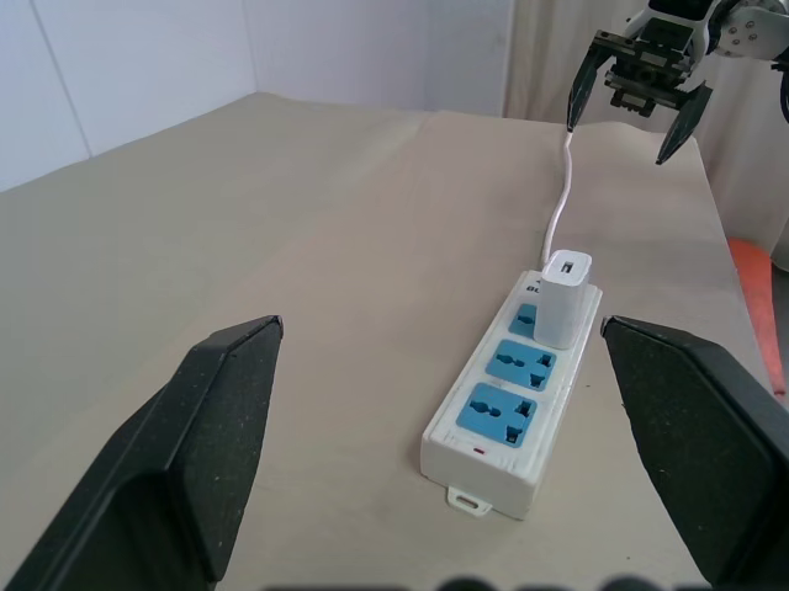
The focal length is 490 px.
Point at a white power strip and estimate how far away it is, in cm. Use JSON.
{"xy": [488, 437], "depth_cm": 23.7}
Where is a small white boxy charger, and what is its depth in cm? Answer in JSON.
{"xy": [565, 273], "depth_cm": 27.2}
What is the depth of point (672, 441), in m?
0.078
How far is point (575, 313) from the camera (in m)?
0.275
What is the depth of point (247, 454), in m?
0.081
